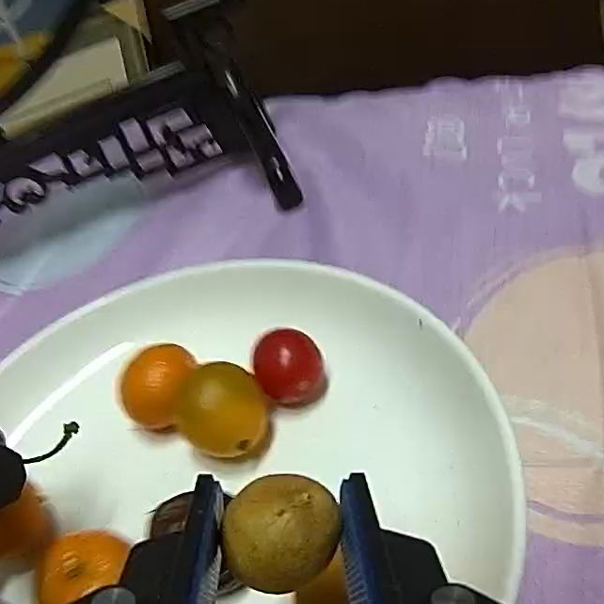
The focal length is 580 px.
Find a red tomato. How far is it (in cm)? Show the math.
Pixel: (284, 362)
Endpoints: (276, 329), (301, 404)
Apparent span = √((301 - 276)² + (404 - 329)²) = 79 px
Physical span ≈ 3.2 cm
Depth = focal length × physical span / apparent span = 580 × 3.2 / 79 = 23.5 cm
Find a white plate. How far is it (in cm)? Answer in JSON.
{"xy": [410, 413], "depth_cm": 21.4}
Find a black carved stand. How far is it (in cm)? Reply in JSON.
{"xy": [190, 116], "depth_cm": 39.4}
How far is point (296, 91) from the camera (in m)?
1.017
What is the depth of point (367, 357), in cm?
23.5
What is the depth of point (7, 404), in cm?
26.5
